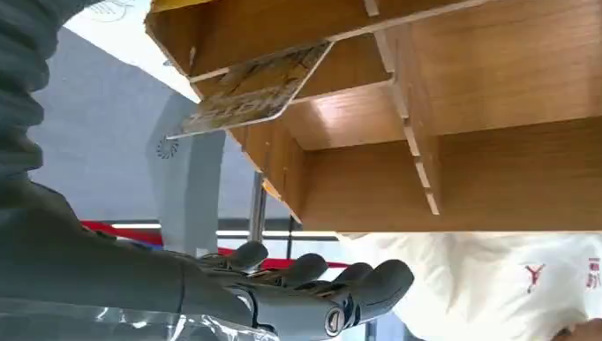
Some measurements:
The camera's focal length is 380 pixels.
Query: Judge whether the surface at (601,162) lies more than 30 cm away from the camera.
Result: No.
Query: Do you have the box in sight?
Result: Yes.
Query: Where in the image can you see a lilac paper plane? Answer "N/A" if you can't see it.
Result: N/A
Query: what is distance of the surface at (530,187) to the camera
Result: 21.2 cm.
